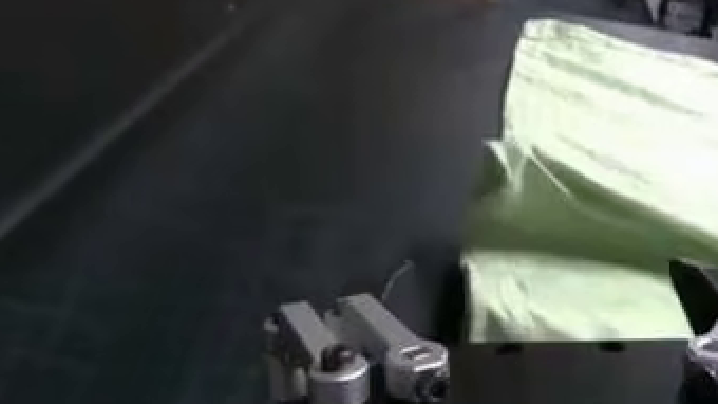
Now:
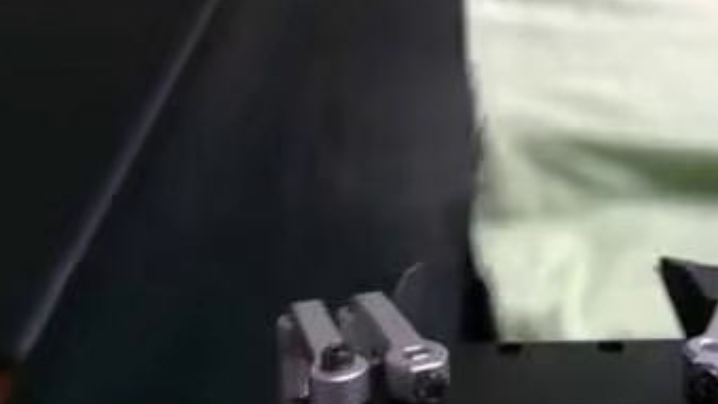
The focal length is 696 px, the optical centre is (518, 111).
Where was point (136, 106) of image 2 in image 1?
out of view
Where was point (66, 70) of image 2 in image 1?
out of view
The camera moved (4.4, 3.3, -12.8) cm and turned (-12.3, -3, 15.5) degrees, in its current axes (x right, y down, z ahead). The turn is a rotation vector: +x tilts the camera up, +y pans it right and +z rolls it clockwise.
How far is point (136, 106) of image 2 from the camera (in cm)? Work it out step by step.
Match in image 1: out of view, so can't triangulate
Depth ≈ 40.4 cm
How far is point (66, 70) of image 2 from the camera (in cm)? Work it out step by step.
Match in image 1: out of view, so can't triangulate
Depth ≈ 44.0 cm
